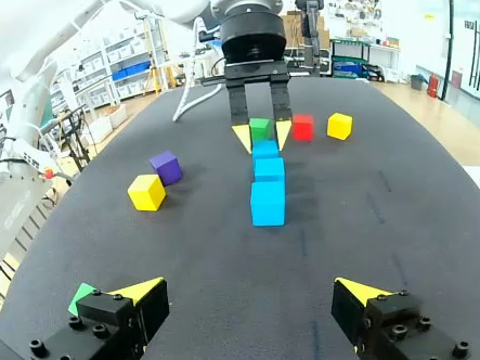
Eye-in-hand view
To push the yellow cube at column 146, row 192 away from the red cube at column 302, row 123, should I put my hand on the left or right side of the yellow cube at column 146, row 192, as seen from the camera?
[A] left
[B] right
Answer: B
Which horizontal direction in the camera image points from the red cube at column 302, row 123 toward the yellow cube at column 146, row 192: right or left?
[A] left
[B] right
Answer: A
With fake shallow focus locked on the nearest part of the scene, which of the blue cube at column 267, row 193 or the red cube at column 302, row 123 would look softer?
[A] the blue cube
[B] the red cube
Answer: B
